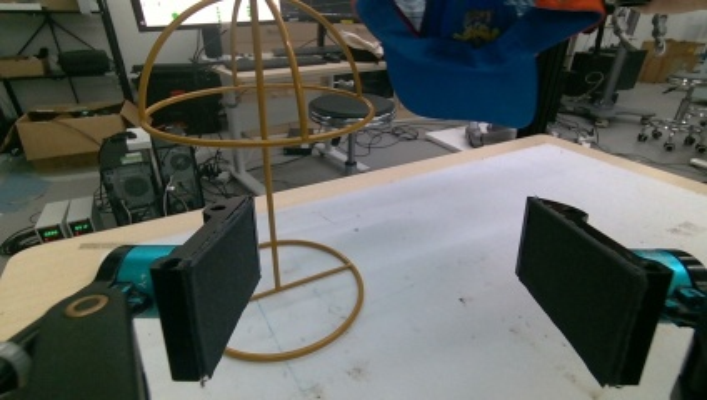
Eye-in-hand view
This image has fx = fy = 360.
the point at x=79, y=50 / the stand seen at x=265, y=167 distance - 286 cm.
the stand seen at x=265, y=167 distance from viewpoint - 29 cm.
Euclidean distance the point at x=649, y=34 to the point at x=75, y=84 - 552 cm.
